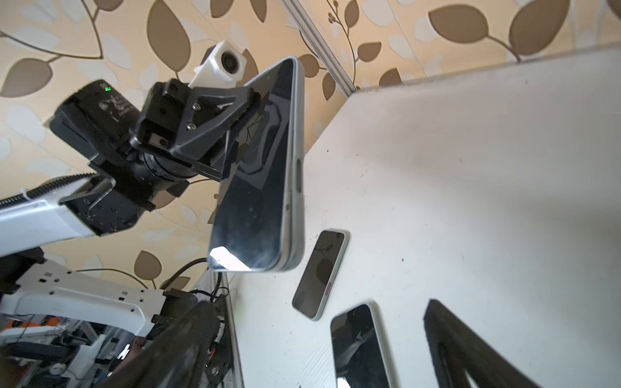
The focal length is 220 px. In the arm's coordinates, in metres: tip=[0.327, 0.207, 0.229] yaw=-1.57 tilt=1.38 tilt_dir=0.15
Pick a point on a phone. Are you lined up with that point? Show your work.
Phone: pixel (326, 255)
Spot straight below the gripper: below the image
Gap right in the image ≈ -0.139 m
Gap up in the image ≈ 0.197 m
Image right, in the arm's axes = (cos(yaw), sin(yaw)) = (cos(-1.57), sin(-1.57)) = (0.001, -1.000)
Image up, in the arm's axes = (-sin(yaw), cos(yaw)) = (1.000, 0.001)
Move = gap right × image right + gap up × image up = -0.139 × (0.001, -1.000) + 0.197 × (1.000, 0.001) = (0.197, 0.139) m
Goal = tip + move = (0.327, 0.207) + (0.197, 0.139) = (0.524, 0.346) m
Distance to move = √(0.197² + 0.139²) = 0.241 m
Lined up (within 0.02 m)? 0.241 ≥ 0.02, so no
